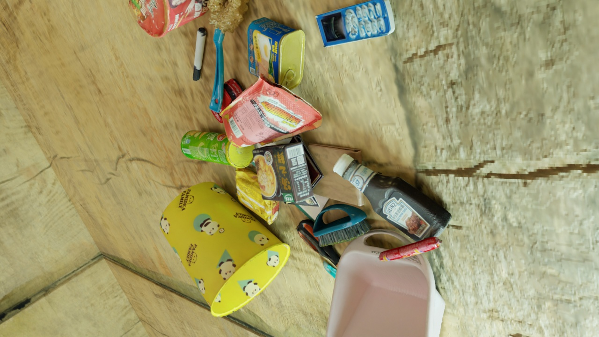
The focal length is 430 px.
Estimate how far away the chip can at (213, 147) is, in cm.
96.5
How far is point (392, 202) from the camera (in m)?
0.666
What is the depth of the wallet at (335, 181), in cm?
77.0
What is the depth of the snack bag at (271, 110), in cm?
76.0
